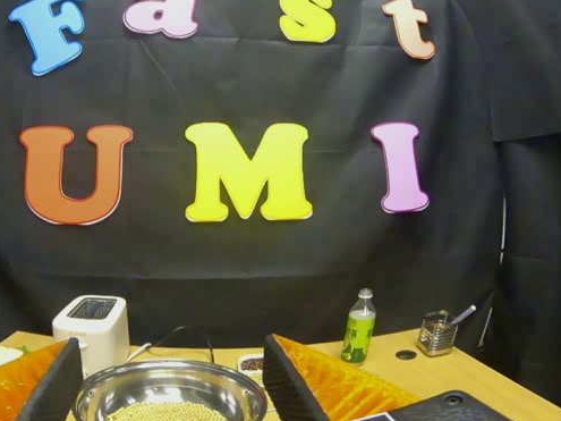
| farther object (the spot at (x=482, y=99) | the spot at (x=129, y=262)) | spot at (x=482, y=99) |
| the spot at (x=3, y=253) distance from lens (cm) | 76 |
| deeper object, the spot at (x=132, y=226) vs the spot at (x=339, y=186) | spot at (x=339, y=186) |
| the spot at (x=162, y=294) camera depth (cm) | 89 |
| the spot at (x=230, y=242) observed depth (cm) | 94 |
